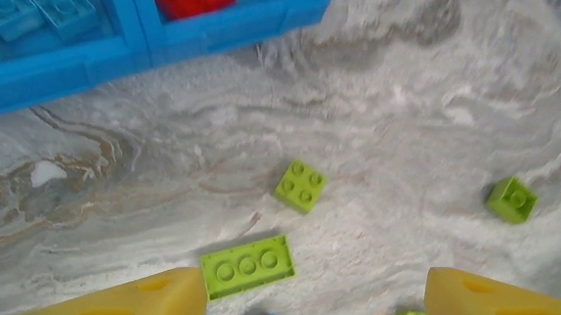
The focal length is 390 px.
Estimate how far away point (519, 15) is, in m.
0.470
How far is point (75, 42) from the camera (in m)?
0.301
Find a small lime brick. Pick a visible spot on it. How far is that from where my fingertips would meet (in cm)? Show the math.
Where the fingertips would meet: at (315, 288), depth ~ 9.3 cm
Small lime brick: at (512, 200), depth ~ 34.4 cm
Ahead = object depth - fingertip depth = 34.4 - 9.3 = 25.1 cm
Right of the fingertips ~ 18.2 cm
Down from the fingertips ~ 1.5 cm
Total distance = sqrt(ahead**2 + right**2 + down**2) = sqrt(25.1**2 + 18.2**2 + 1.5**2) = 31.0 cm
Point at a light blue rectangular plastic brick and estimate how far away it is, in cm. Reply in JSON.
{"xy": [64, 7], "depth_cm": 29.4}
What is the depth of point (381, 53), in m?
0.389
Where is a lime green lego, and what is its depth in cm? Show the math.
Position in the image: (237, 270)
Edges: (242, 246), (253, 288)
Apparent span = sqrt((253 - 242)**2 + (288 - 246)**2) = 43 px
True span ~ 3.0 cm
Distance from the camera = focal length * true span / apparent span = 390 * 3.0 / 43 = 27.2 cm
